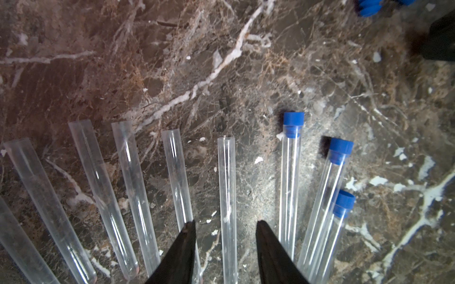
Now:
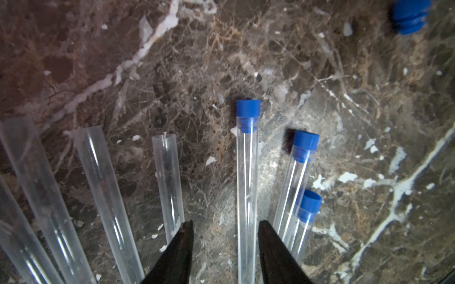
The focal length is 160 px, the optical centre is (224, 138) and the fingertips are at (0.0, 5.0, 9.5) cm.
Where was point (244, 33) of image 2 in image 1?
[291, 61]
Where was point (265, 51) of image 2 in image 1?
[307, 74]
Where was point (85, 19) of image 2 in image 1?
[175, 53]
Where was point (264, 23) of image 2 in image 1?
[307, 53]
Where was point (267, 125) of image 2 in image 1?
[307, 133]
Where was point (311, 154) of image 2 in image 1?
[346, 158]
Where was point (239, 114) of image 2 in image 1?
[286, 123]
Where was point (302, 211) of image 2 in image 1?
[338, 207]
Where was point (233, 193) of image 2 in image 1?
[276, 189]
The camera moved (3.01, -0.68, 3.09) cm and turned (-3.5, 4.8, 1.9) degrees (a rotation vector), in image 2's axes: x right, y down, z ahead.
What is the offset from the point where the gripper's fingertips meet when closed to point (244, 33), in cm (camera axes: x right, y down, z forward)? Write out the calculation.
Same point in image 1: (291, 61)
Lens distortion: small
Without the rotation = (291, 61) rotated by (3.5, -4.8, -1.9) degrees = (275, 49)
Shift in x = 275 - 244 = 31 px
Pixels from centre = 275 - 224 = 51 px
Depth = (focal length * move right - pixels from centre * move ahead) / shift = (160 * 3.01 - 51 * 3.09) / 31 = (481.6 - 157.59) / 31 = 324.01 / 31 = 10.5 cm
Right of the camera ~ 1.4 cm
Down from the camera ~ -6.5 cm
From the fingertips = (right, down, depth) - fingertips = (1.4, -6.5, 10.5) - (0.0, 5.0, 9.5) = (1.4, -11.5, 1.0) cm
Would closing now pinch that exact spot? no
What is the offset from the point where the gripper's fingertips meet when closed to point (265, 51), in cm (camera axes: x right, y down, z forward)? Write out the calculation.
Same point in image 1: (307, 74)
Lens distortion: small
Without the rotation = (307, 74) rotated by (3.5, -4.8, -1.9) degrees = (290, 63)
Shift in x = 290 - 265 = 25 px
Pixels from centre = 290 - 224 = 66 px
Depth = (focal length * move right - pixels from centre * move ahead) / shift = (160 * 3.01 - 66 * 3.09) / 25 = (481.6 - 203.94) / 25 = 277.66 / 25 = 11.1 cm
Right of the camera ~ 2.9 cm
Down from the camera ~ -5.6 cm
From the fingertips = (right, down, depth) - fingertips = (2.9, -5.6, 11.1) - (0.0, 5.0, 9.5) = (2.9, -10.6, 1.6) cm
Would closing now pinch that exact spot? no
